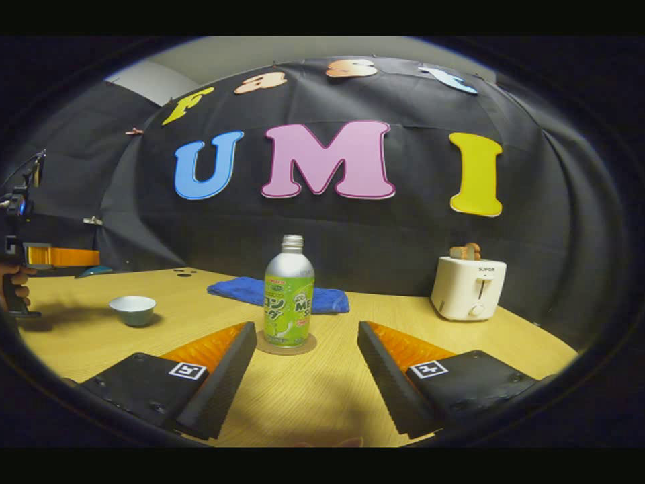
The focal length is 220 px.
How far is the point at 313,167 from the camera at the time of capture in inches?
22.86

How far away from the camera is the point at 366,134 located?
1.772 feet

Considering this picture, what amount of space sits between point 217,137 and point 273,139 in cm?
23.2

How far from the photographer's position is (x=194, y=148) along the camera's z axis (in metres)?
0.605

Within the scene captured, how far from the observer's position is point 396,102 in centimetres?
51.1

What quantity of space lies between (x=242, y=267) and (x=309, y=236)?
0.260 meters

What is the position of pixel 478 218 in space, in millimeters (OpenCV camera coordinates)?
(461, -82, 508)

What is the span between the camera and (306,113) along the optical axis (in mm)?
567

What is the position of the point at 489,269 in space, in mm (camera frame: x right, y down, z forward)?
(351, 62, 345)

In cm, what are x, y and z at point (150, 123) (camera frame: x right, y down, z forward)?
(-67.9, -56.0, 52.2)

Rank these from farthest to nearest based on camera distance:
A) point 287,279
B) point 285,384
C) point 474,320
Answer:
point 474,320 → point 287,279 → point 285,384

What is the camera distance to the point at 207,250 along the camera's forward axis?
2.256 feet

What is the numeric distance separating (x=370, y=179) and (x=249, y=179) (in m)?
0.369

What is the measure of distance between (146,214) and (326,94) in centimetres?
79.7

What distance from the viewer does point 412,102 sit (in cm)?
50.1

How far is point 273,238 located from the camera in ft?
2.087

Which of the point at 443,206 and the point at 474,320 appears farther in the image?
the point at 443,206

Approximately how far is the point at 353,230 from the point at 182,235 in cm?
59.4

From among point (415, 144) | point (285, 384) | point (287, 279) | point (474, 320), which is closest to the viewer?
point (285, 384)

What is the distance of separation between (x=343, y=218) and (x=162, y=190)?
656mm

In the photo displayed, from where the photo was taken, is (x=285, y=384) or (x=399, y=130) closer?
(x=285, y=384)

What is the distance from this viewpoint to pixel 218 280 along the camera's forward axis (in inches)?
23.65

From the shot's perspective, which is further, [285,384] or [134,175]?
[134,175]
